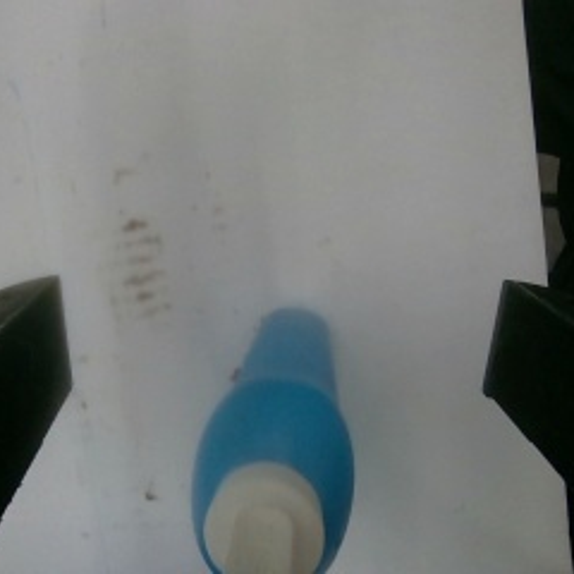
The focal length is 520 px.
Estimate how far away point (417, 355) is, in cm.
31.1
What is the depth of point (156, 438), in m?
0.343
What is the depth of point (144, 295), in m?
0.334
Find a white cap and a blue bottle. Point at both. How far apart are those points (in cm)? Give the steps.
White cap: at (264, 517), depth ≈ 13.3 cm
Blue bottle: at (276, 467), depth ≈ 14.3 cm
Gap in the image plane ≈ 1.1 cm
Depth gap = 14.3 - 13.3 = 1.0 cm
Distance = √(gap in the image plane² + depth gap²) = √(1.1² + 1.0²) = 1.5 cm
